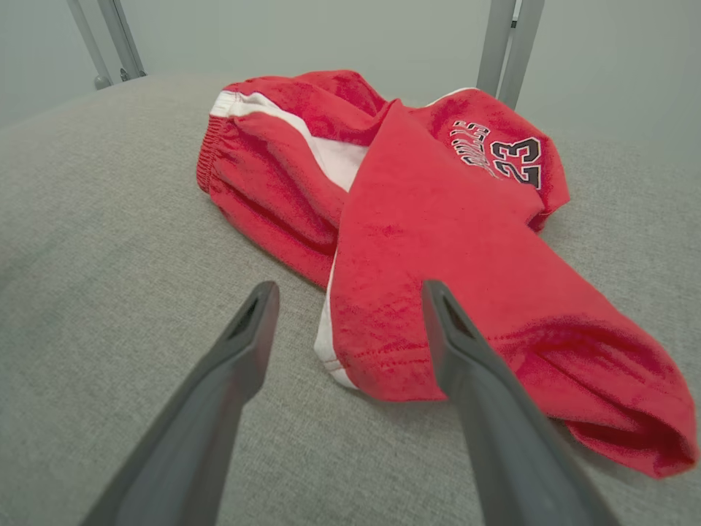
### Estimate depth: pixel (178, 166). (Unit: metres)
About 0.298 metres

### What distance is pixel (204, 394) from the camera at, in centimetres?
About 7.1 centimetres

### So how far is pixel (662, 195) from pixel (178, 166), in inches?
About 14.5 inches

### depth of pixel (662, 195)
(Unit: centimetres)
About 25.4 centimetres

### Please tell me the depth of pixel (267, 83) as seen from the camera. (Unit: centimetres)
About 23.5 centimetres

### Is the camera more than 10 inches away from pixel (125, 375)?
No

